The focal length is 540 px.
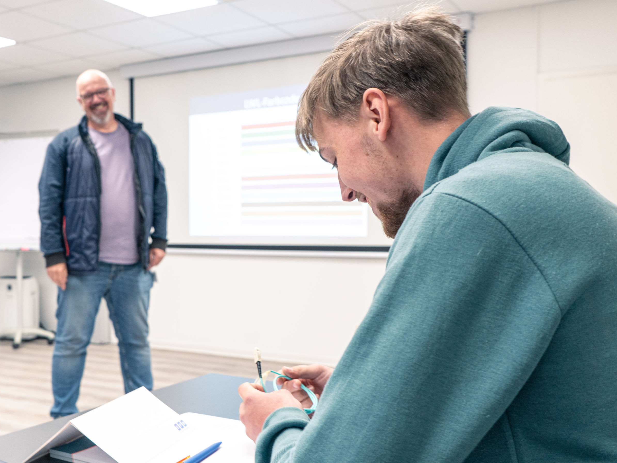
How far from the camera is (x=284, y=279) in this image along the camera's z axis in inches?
167

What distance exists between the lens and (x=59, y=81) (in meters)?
5.14

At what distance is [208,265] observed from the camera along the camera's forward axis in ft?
14.9

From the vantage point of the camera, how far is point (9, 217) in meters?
5.08

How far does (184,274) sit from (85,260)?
2.17 metres

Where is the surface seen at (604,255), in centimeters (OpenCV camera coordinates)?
(27, 2, 49)

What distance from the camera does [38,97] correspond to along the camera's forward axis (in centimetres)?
526

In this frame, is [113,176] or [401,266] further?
[113,176]

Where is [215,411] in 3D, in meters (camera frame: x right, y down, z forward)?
(-0.17, 0.33, 0.98)

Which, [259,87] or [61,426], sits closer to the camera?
[61,426]

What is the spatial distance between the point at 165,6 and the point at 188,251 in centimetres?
198

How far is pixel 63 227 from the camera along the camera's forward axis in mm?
2569

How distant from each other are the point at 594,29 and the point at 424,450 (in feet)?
11.7

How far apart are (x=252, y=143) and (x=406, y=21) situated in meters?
3.60

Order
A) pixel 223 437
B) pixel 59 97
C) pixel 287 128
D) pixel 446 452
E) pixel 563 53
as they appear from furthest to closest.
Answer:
pixel 59 97 > pixel 287 128 > pixel 563 53 > pixel 223 437 > pixel 446 452

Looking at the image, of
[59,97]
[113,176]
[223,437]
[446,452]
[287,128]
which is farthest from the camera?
[59,97]

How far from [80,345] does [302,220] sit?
204 centimetres

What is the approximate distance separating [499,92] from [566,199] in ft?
10.9

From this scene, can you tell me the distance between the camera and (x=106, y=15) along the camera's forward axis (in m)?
3.59

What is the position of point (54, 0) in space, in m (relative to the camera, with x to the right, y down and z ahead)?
(-1.56, -1.43, 3.34)

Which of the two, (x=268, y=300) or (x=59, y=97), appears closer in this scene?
(x=268, y=300)

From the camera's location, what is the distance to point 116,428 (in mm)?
792

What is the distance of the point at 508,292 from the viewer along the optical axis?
476 mm
